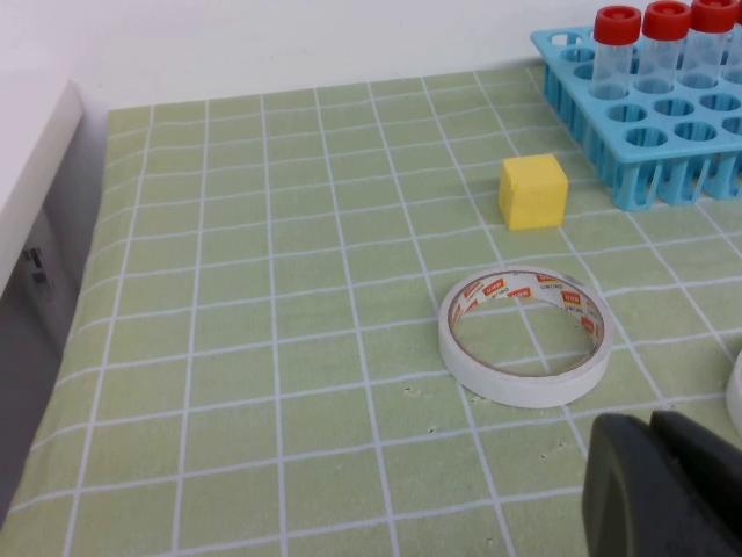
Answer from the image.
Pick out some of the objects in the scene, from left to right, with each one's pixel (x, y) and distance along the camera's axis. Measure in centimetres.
1. white tape roll: [487, 381]; 36.7 cm
2. yellow cube: [533, 190]; 46.4 cm
3. red capped test tube: [617, 28]; 47.6 cm
4. red capped test tube: [666, 24]; 47.6 cm
5. blue test tube rack: [675, 146]; 45.6 cm
6. red capped test tube: [712, 21]; 47.6 cm

